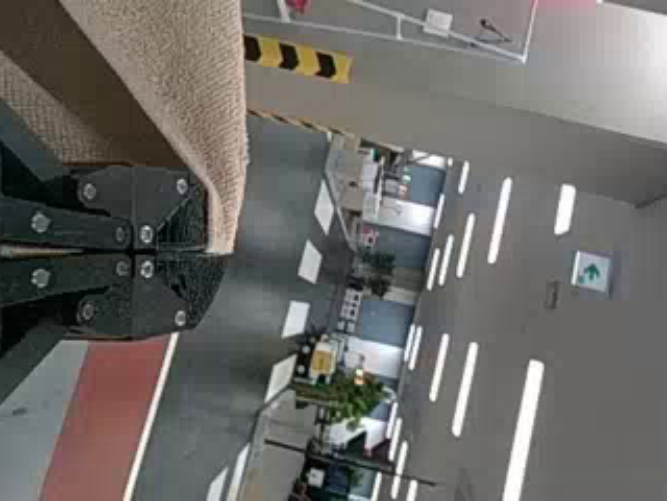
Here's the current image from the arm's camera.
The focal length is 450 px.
(1) What's the distance to the spot at (x=520, y=76) from the camera position?
A. 2.08 m B. 1.44 m
Solution: A
(2) which is deeper the spot at (x=319, y=201) or the spot at (x=601, y=224)
A. the spot at (x=601, y=224) B. the spot at (x=319, y=201)
Solution: B
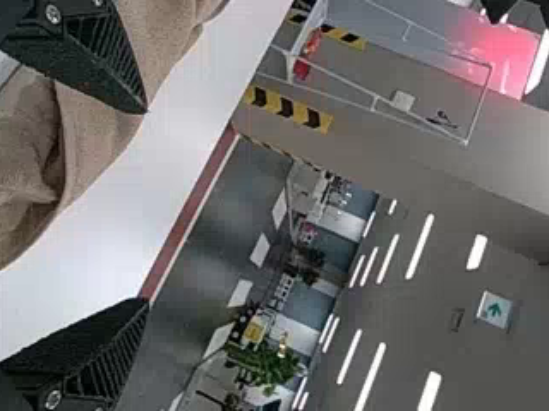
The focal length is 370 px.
(3) What's the distance to the spot at (x=338, y=393) from the camera position?
A. 2.50 m B. 7.71 m C. 4.39 m D. 13.53 m
Solution: B
(4) which is deeper the spot at (x=83, y=305) or the spot at (x=225, y=136)
A. the spot at (x=225, y=136) B. the spot at (x=83, y=305)
Solution: A
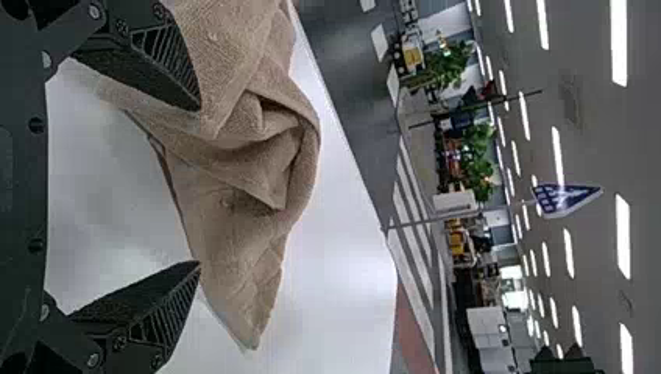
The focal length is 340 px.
(5) What's the distance to the spot at (x=639, y=78) from the camera position?
A. 3.17 m B. 1.60 m C. 6.28 m
Solution: A
(6) which is deeper the spot at (x=371, y=95) or the spot at (x=657, y=211)
A. the spot at (x=371, y=95) B. the spot at (x=657, y=211)
Solution: A
